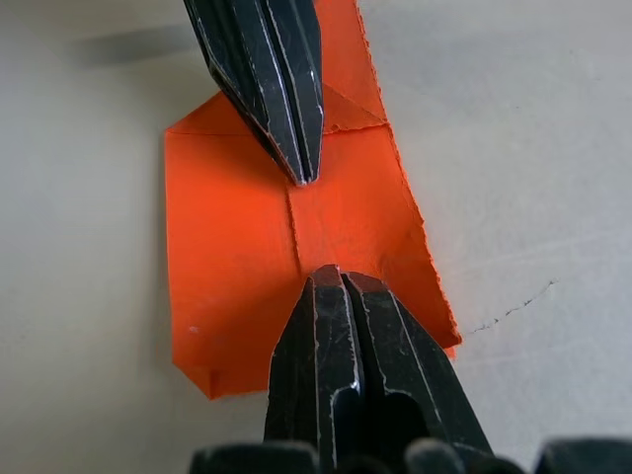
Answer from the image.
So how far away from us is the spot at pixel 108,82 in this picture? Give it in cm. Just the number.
12.4

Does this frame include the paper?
Yep

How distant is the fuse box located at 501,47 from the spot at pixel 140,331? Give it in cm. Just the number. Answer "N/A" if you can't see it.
N/A

